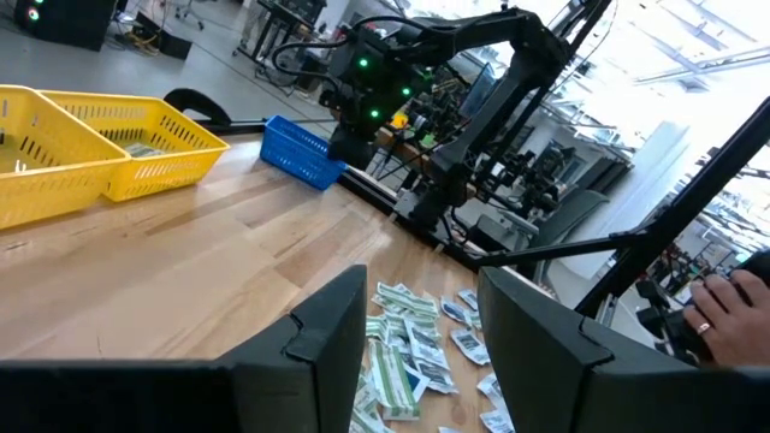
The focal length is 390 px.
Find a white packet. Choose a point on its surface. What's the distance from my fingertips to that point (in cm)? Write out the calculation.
Where the fingertips would meet: pixel (423, 288), depth ≈ 11.0 cm
White packet: pixel (472, 347), depth ≈ 49.7 cm
Ahead = object depth − fingertip depth = 49.7 − 11.0 = 38.7 cm
Right of the fingertips ≈ 9.8 cm
Down from the fingertips ≈ 14.3 cm
Distance = √(ahead² + right² + down²) = √(38.7² + 9.8² + 14.3²) = 42.4 cm
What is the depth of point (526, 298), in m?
0.082
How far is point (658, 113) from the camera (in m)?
3.828
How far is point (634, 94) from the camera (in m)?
3.936
